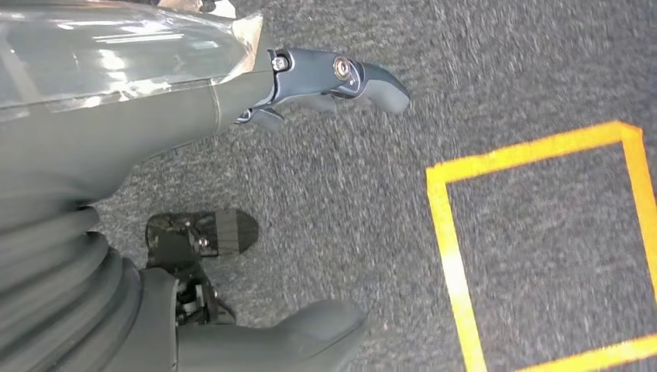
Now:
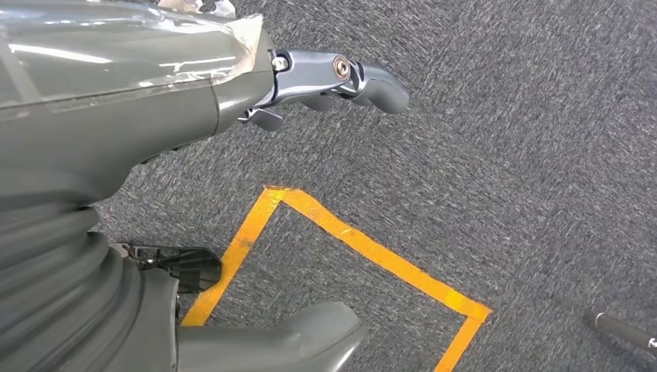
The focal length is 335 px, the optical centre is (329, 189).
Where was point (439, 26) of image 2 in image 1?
out of view
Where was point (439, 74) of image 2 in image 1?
out of view
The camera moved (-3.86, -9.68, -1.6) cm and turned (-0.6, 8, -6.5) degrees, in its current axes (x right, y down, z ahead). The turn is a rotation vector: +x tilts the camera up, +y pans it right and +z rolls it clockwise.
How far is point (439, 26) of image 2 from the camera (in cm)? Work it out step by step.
Same point in image 1: out of view, so can't triangulate
Depth ≈ 38.3 cm
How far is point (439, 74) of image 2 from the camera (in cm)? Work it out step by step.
Same point in image 1: out of view, so can't triangulate
Depth ≈ 39.0 cm
